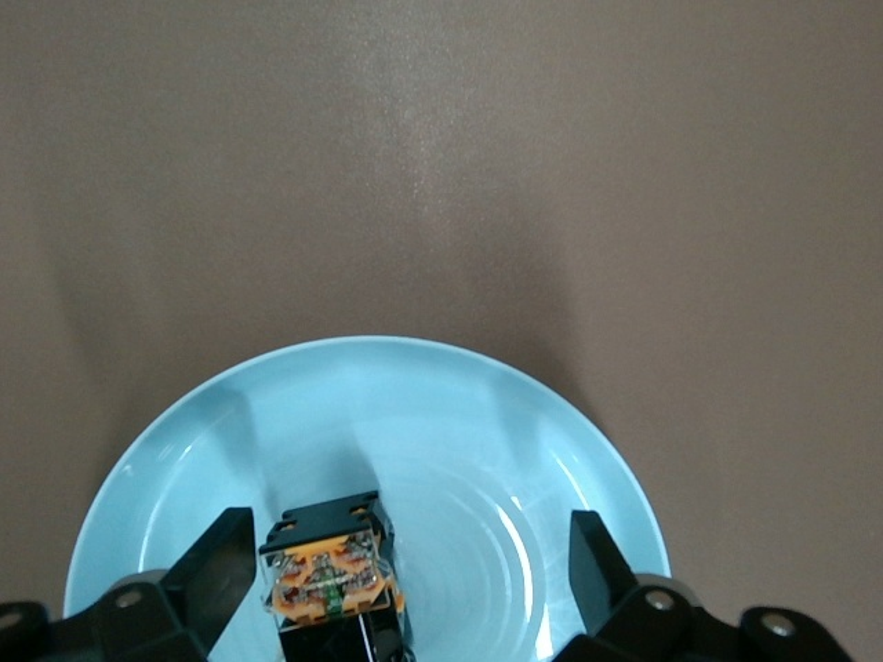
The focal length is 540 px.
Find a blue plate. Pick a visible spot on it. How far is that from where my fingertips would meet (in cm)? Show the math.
Where the fingertips would meet: pixel (412, 539), depth: about 16.4 cm
Blue plate: pixel (479, 458), depth: about 17.4 cm
Ahead = object depth - fingertip depth = 17.4 - 16.4 = 1.0 cm
Right of the fingertips: about 2.1 cm
Down from the fingertips: about -2.3 cm
Straight-line distance = sqrt(ahead^2 + right^2 + down^2) = sqrt(1.0^2 + 2.1^2 + (-2.3)^2) = 3.3 cm
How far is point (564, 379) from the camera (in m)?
0.18
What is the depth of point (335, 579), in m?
0.15
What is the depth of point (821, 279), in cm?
17.8
